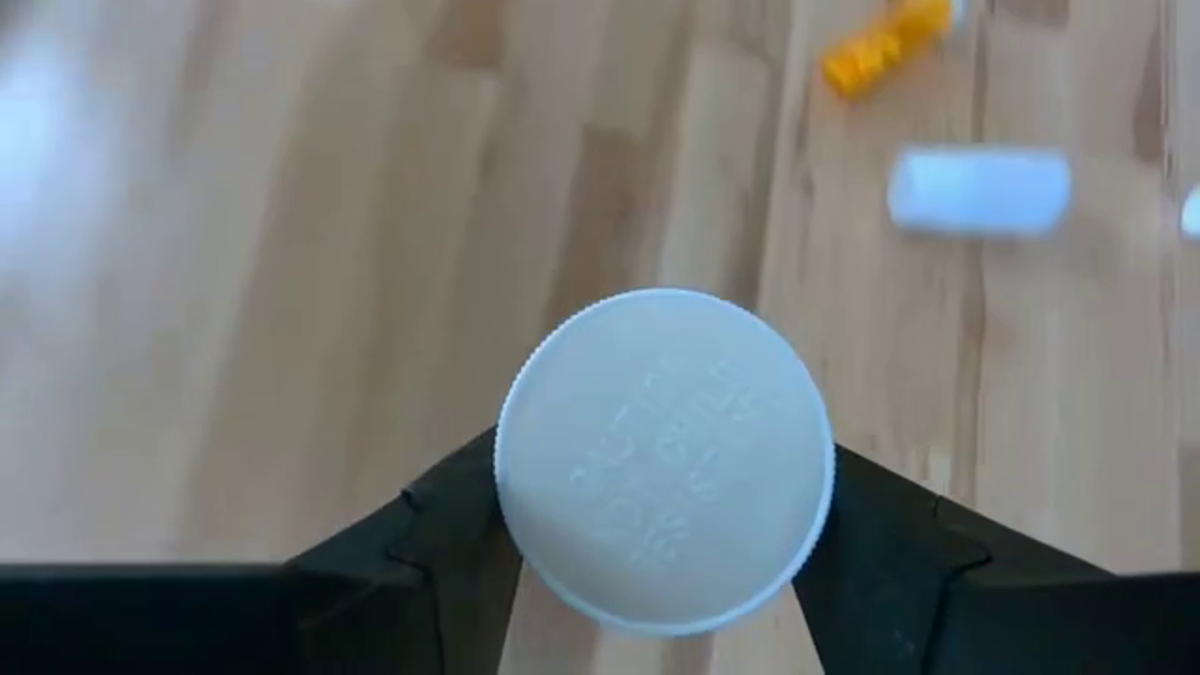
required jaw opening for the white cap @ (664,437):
4.4 centimeters.
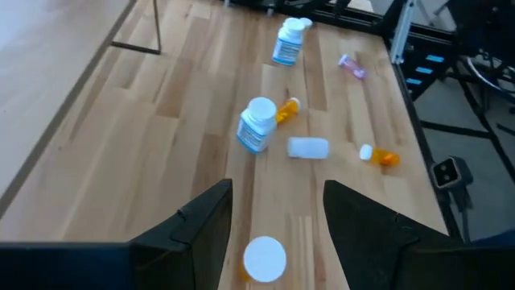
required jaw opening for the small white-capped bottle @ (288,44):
4.7 centimeters.
